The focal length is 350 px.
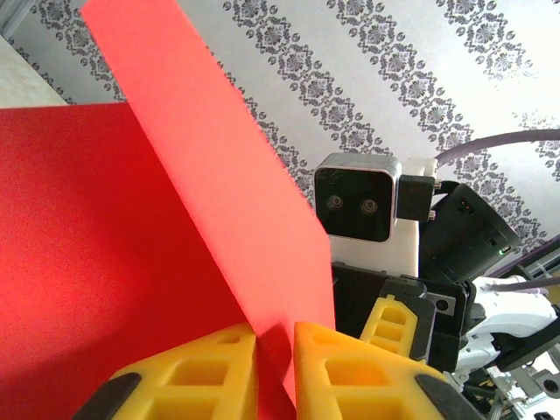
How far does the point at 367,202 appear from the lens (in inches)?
7.08

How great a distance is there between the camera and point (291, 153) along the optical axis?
0.666m

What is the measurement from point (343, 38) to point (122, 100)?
43.0 cm

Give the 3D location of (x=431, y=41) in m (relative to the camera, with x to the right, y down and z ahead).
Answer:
(0.272, -0.296, 0.589)

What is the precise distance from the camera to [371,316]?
0.154m

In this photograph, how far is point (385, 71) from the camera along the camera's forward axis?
0.609 meters

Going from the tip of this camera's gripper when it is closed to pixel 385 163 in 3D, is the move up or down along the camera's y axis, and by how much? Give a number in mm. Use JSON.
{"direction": "up", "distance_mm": 60}

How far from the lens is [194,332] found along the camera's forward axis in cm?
10.1

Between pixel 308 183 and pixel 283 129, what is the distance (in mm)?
115

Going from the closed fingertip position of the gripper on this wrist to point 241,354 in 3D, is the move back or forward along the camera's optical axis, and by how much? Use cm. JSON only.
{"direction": "back", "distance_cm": 2.2}

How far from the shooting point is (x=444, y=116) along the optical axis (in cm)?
62.5

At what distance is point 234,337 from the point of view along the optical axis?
0.081 m

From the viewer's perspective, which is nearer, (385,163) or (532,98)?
(385,163)

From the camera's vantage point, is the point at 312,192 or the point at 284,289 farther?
the point at 312,192

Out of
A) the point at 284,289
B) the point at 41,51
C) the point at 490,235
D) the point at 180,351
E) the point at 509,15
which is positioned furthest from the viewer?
the point at 41,51

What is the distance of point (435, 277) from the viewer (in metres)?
0.236

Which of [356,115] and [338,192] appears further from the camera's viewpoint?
[356,115]

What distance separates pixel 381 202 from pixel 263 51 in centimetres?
52.9

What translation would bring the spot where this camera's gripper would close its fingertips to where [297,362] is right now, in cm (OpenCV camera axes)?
(0.4, -0.1, -1.8)

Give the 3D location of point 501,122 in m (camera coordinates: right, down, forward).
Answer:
(0.414, -0.164, 0.620)

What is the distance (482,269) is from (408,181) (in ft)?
0.388

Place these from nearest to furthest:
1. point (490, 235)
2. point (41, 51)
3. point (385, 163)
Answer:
point (385, 163)
point (490, 235)
point (41, 51)

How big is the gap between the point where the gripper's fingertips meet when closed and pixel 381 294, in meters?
0.090

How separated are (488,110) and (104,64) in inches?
28.19

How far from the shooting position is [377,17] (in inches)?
23.02

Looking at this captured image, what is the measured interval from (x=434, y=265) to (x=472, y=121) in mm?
504

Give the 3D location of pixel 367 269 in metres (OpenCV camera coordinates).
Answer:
(0.055, 0.033, 0.202)
